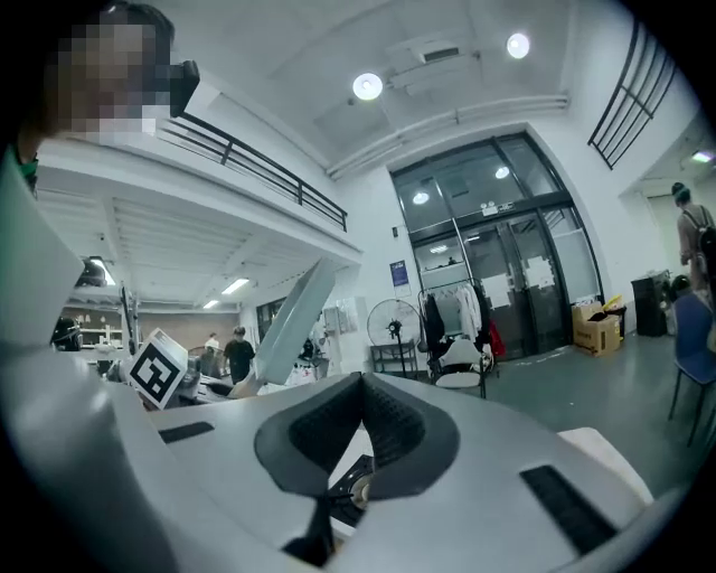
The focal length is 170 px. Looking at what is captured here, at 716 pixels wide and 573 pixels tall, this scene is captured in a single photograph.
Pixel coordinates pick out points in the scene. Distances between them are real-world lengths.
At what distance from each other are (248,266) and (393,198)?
3.49 m

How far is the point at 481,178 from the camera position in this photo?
2860mm

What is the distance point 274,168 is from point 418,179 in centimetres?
315.8

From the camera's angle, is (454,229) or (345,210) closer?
(454,229)

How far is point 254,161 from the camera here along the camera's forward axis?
1857mm

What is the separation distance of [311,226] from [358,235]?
152.6 cm

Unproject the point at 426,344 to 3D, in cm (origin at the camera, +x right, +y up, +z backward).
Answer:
(112.5, -96.1, -275.7)

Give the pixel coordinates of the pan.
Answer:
(293,320)

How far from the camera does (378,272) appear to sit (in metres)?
3.44

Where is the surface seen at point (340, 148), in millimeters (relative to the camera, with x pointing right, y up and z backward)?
(-629, 4088, -4021)

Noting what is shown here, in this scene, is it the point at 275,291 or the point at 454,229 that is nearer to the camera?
the point at 454,229

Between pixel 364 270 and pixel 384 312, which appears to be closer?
pixel 384 312

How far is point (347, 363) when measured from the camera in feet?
10.03

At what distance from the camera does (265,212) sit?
1.74 m

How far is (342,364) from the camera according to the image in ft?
10.16

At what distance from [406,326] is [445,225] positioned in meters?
2.19

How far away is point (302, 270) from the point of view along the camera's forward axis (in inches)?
163.69

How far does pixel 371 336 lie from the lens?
2568 millimetres
